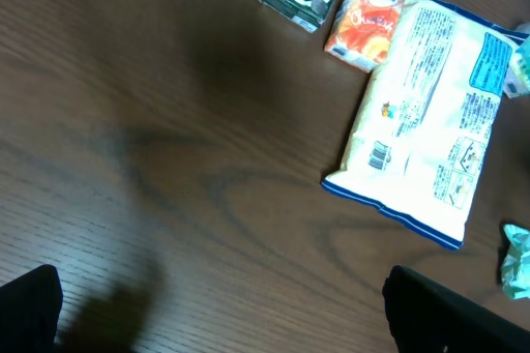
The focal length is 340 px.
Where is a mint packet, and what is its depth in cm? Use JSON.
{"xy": [524, 269], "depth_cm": 34.4}
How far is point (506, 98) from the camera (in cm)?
37.4
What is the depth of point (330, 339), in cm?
31.0
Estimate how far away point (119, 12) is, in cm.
28.4
